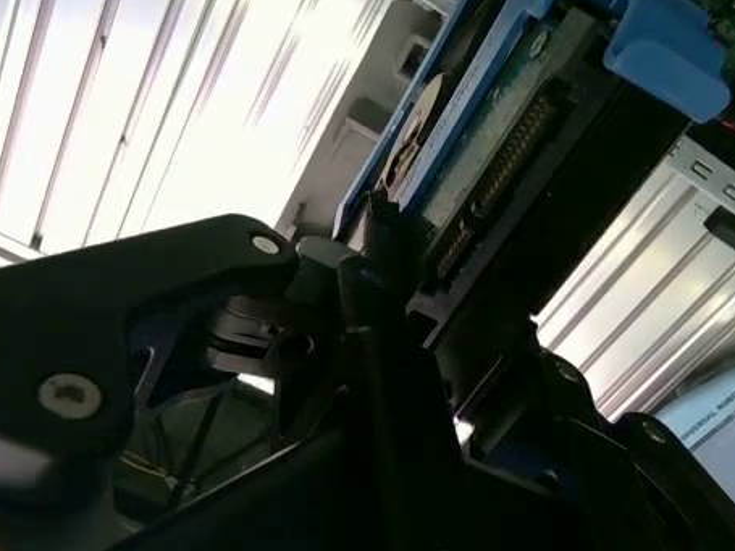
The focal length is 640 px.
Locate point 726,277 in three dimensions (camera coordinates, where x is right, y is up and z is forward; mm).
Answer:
(304, -1, 528)

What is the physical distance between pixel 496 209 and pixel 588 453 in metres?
0.048

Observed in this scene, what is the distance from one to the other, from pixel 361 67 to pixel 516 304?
0.374m

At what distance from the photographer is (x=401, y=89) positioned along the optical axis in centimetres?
46.8

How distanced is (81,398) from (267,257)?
0.044 m

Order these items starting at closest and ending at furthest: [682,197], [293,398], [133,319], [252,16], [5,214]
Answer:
[133,319], [293,398], [252,16], [682,197], [5,214]

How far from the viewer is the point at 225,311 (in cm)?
10.6

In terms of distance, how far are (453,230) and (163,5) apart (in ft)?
1.360

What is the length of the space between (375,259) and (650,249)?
0.453 meters

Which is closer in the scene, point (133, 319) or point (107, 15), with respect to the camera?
point (133, 319)

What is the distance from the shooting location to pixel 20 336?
74 millimetres

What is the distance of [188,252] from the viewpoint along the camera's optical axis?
0.101 m

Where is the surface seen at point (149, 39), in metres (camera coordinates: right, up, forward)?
(-0.157, 0.171, 0.476)

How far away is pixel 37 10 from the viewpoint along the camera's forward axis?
1.550 ft

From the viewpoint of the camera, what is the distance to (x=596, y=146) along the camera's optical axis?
4.36 inches

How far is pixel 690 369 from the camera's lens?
0.576m

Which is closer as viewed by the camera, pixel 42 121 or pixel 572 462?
pixel 572 462

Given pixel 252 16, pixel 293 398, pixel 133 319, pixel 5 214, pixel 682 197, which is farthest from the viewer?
pixel 5 214

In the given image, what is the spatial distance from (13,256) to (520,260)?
563 millimetres

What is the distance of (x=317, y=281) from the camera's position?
11.9 centimetres

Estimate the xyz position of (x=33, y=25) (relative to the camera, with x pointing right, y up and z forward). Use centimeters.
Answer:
(-24.1, 18.1, 47.8)

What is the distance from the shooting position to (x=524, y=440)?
0.114 meters

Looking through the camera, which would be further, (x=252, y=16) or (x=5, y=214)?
(x=5, y=214)
